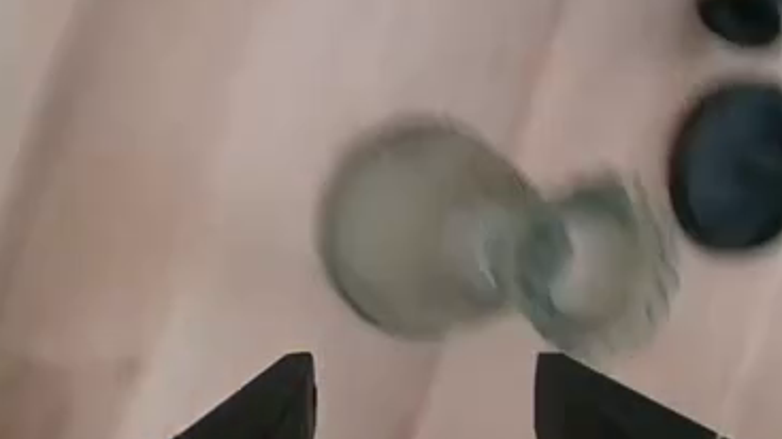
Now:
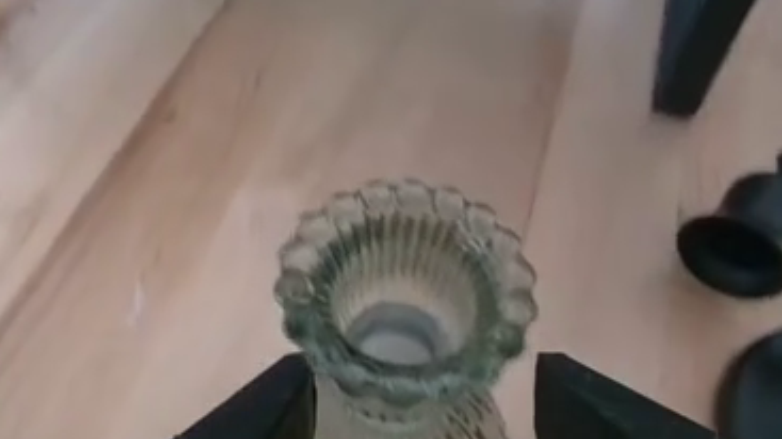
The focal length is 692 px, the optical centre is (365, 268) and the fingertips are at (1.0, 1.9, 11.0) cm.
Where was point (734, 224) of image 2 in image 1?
out of view
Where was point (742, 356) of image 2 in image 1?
[712, 97]
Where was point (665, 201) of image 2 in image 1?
out of view
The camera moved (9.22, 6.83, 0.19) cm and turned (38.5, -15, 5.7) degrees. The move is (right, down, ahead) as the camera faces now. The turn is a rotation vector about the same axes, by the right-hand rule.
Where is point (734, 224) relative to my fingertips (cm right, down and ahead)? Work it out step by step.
Same point in image 1: out of view, so can't triangulate
Depth ≈ 19.2 cm
Right of the camera = (x − centre x) × depth / focal length = (734 − 365) × 19.2 / 692 = 10.2 cm
Down from the camera = (y − centre y) × depth / focal length = (224 − 268) × 19.2 / 692 = -1.2 cm
From the fingertips = (right, down, depth) − fingertips = (10.2, -1.2, 19.2) − (1.0, 1.9, 11.0) = (9.2, -3.1, 8.2) cm
Between the fingers? no
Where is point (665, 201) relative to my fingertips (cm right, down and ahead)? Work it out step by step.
Same point in image 1: out of view, so can't triangulate
Depth ≈ 23.0 cm
Right of the camera = (x − centre x) × depth / focal length = (665 − 365) × 23.0 / 692 = 10.0 cm
Down from the camera = (y − centre y) × depth / focal length = (201 − 268) × 23.0 / 692 = -2.2 cm
From the fingertips = (right, down, depth) − fingertips = (10.0, -2.2, 23.0) − (1.0, 1.9, 11.0) = (9.0, -4.1, 12.0) cm
Between the fingers? no
